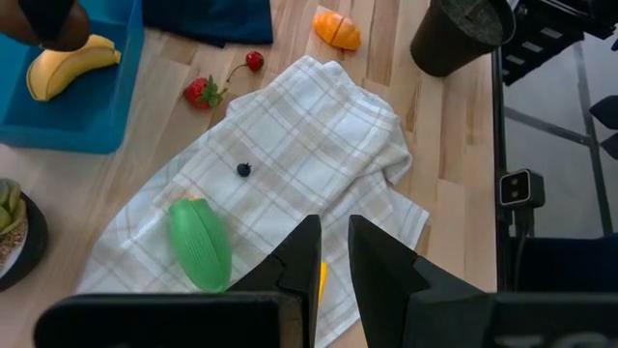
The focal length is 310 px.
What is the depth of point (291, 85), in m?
0.384
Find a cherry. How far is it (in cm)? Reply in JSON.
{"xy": [253, 59], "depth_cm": 39.3}
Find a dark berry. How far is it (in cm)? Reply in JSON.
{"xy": [244, 169], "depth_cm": 32.9}
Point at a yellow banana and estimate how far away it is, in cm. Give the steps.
Location: (58, 67)
Endpoints: (27, 85), (111, 41)
Size in the image = √((111 − 27)² + (85 − 41)²) = 95 px
True size ≈ 9.0 cm
Distance from the camera = focal length × true size / size in the image = 310 × 9.0 / 95 = 29.4 cm
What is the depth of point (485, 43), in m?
0.393
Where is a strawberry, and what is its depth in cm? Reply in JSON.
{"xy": [201, 92], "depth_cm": 35.0}
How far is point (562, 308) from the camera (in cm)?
3.6
